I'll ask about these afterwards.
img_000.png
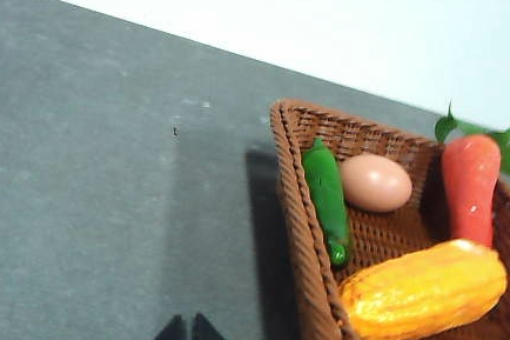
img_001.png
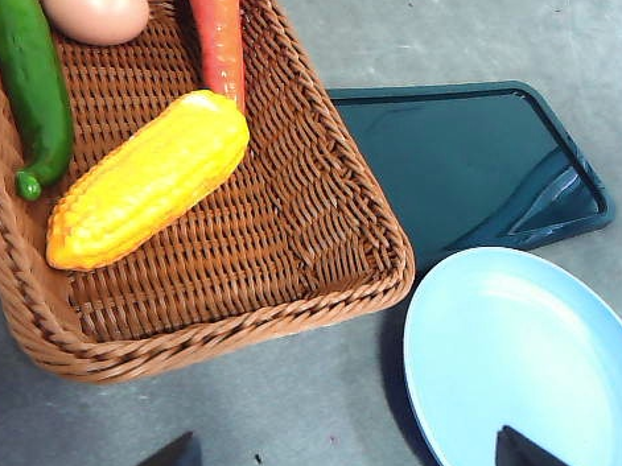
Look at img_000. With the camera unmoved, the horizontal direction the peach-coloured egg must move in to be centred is left.
